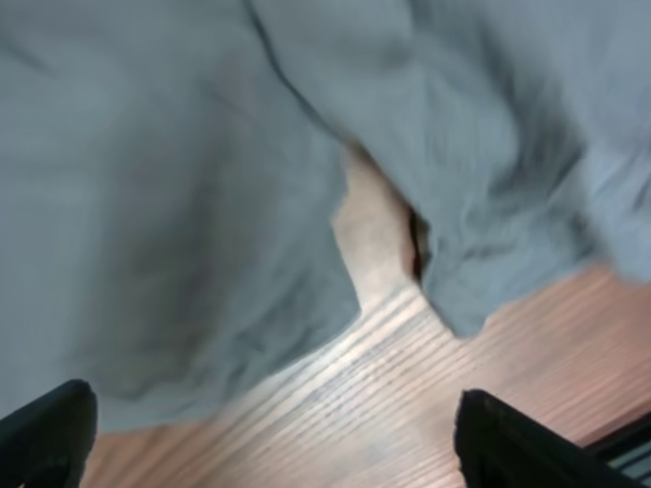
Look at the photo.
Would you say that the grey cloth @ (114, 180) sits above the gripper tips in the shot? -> Yes.
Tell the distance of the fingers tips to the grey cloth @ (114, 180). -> 185 mm.
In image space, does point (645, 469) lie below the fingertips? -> Yes.
